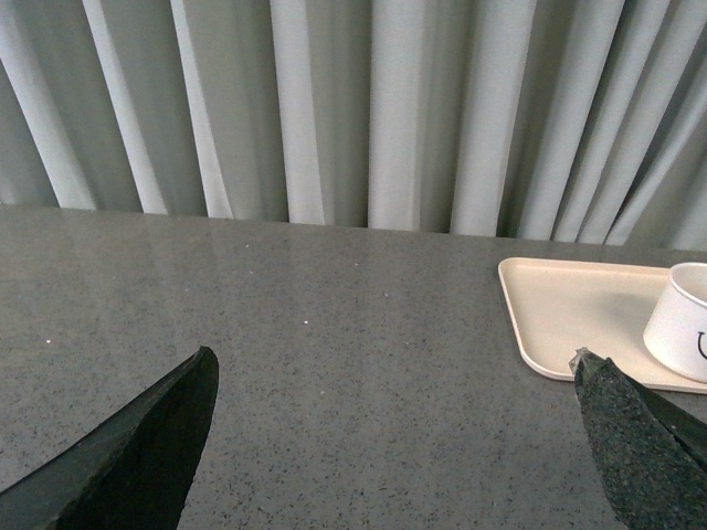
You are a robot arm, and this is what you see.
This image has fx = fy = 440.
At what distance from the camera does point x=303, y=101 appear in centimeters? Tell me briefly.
That's 60.1 cm.

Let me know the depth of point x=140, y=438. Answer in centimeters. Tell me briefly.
Its depth is about 7.0 cm.

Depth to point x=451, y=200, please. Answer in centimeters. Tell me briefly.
Somewhere near 71.1 cm.

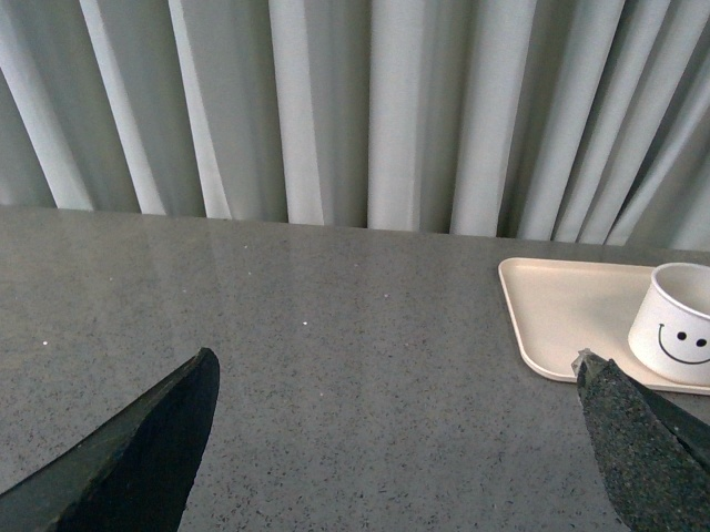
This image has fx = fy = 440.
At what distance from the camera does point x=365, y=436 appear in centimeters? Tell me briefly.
That's 37.1 cm.

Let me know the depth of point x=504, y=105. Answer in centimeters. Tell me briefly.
Its depth is about 57.7 cm.

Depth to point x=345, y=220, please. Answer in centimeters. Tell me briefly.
Somewhere near 74.0 cm.

